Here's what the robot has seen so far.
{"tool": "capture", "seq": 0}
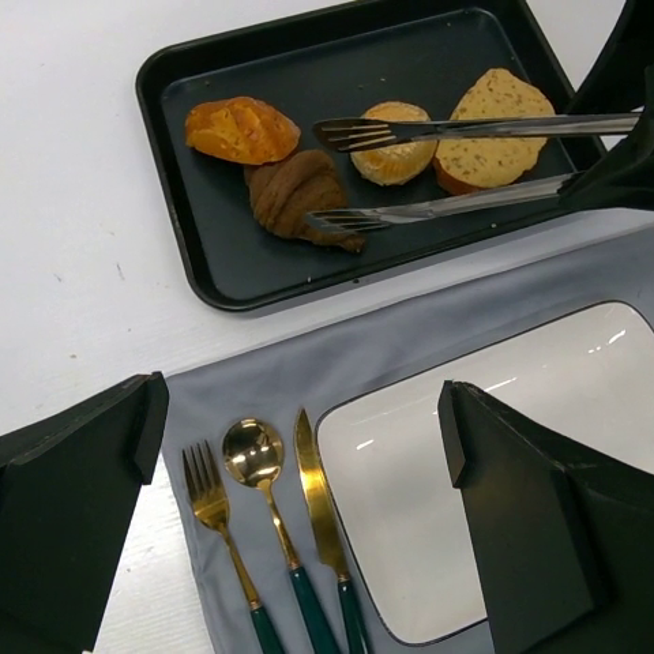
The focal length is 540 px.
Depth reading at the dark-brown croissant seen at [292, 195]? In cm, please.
37.8cm
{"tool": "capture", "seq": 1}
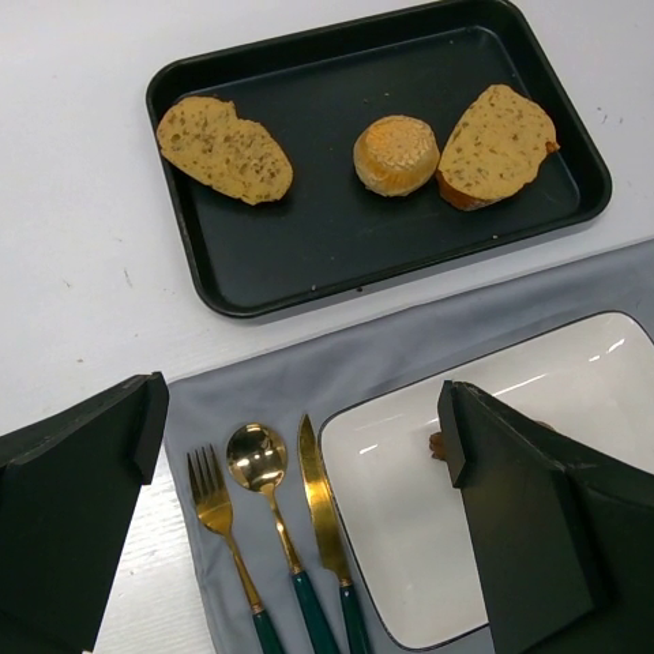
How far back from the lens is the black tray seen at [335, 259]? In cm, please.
42.2cm
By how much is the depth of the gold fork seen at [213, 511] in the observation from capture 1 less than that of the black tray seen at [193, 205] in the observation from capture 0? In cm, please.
6.1cm
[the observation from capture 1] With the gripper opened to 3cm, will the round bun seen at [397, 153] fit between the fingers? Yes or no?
No
